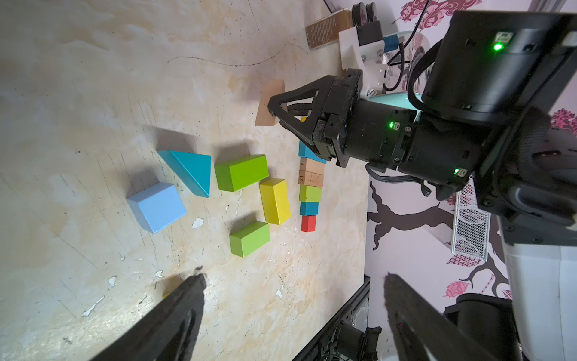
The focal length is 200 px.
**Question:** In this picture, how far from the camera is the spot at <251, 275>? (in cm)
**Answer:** 29.6

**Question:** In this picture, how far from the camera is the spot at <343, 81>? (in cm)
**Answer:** 18.5

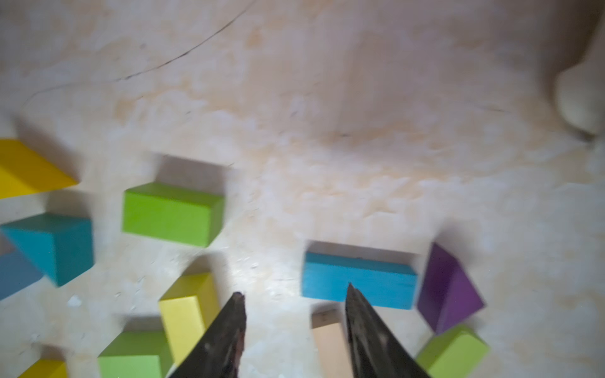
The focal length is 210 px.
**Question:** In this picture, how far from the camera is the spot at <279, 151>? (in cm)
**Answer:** 16.7

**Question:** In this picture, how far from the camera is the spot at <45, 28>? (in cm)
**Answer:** 15.6

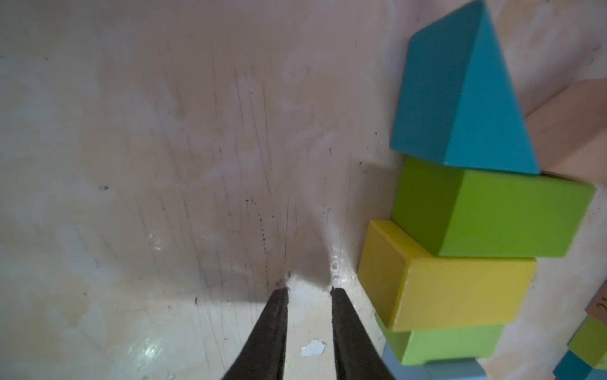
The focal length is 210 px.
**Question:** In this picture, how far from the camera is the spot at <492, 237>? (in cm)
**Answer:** 7.4

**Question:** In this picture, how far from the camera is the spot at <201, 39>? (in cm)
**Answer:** 6.8

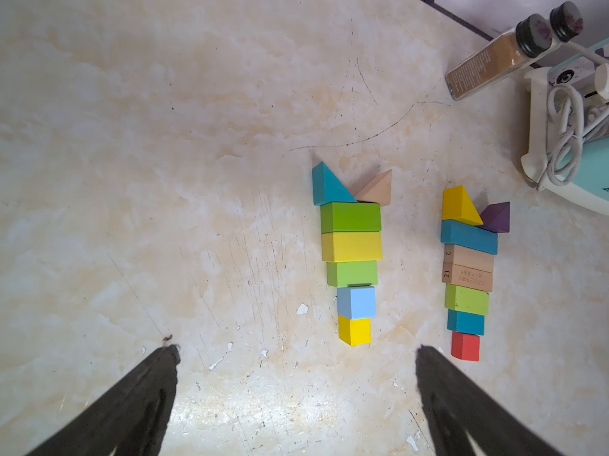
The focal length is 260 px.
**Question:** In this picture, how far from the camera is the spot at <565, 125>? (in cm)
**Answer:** 36.1

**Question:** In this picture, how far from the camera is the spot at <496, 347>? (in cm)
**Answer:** 38.2

